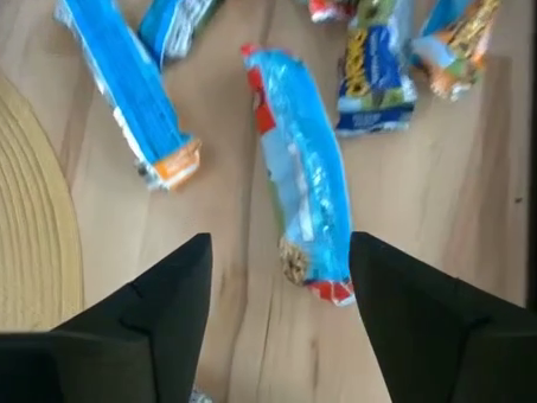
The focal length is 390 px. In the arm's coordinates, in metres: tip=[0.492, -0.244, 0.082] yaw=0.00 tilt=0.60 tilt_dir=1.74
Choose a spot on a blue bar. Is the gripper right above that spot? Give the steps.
Blue bar: pixel (301, 218)
Going straight down, the gripper lands at: (292, 261)
Error right in the image ≈ 0.005 m
Error up in the image ≈ 0.018 m
Image right, in the arm's axes = (cos(yaw), sin(yaw)) = (cos(0.00), sin(0.00)) = (1.000, 0.000)
Image up, in the arm's axes = (-sin(yaw), cos(yaw)) = (0.000, 1.000)
Move = error right × image right + error up × image up = 0.005 × (1.000, 0.000) + 0.018 × (0.000, 1.000) = (0.005, 0.018) m
Target = tip + move = (0.492, -0.244) + (0.005, 0.018) = (0.497, -0.226) m
Distance to move = √(0.005² + 0.018²) = 0.019 m
Lined up (within 0.02 m)? 0.019 < 0.02, so yes
